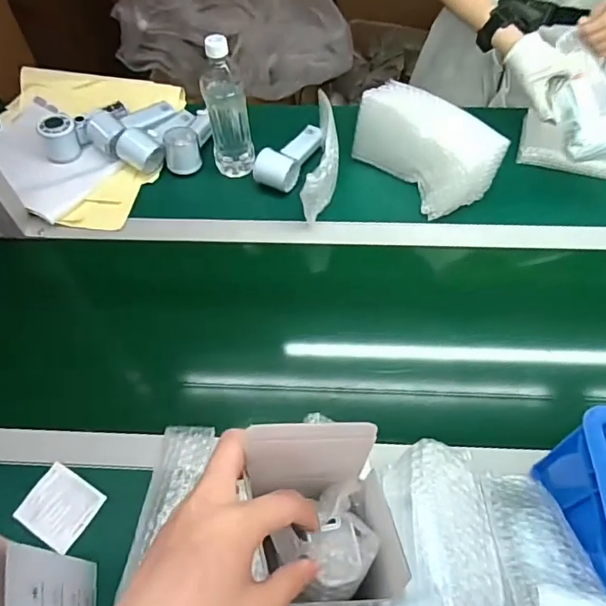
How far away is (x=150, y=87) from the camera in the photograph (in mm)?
941

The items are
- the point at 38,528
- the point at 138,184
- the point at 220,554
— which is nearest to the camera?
the point at 220,554

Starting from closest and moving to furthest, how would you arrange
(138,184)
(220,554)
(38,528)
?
(220,554), (38,528), (138,184)

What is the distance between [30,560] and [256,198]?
0.578m

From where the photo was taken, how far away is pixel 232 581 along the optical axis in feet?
0.762

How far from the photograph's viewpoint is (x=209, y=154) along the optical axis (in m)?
0.864

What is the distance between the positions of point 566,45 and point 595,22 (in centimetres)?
4.1

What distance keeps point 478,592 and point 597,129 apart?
2.055 ft

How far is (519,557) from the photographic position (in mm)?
422

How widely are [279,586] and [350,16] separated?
1894mm

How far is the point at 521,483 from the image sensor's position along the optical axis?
507 millimetres

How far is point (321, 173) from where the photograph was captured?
72.6 cm

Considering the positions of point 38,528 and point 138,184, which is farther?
point 138,184

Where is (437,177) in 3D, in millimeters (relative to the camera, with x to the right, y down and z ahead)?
(202, -188, 768)

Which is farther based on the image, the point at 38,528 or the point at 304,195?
the point at 304,195

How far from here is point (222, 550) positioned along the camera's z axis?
0.235 meters

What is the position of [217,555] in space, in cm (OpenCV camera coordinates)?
(-3.9, 11.5, 23.3)

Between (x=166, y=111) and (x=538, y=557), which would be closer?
(x=538, y=557)

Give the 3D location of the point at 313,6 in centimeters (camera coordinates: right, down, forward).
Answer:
(3.0, -85.8, 148.3)

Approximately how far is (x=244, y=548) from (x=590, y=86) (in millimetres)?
772

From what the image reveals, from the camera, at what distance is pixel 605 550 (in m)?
0.410

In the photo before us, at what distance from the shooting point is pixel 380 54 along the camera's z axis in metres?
1.673

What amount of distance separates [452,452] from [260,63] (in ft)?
4.802
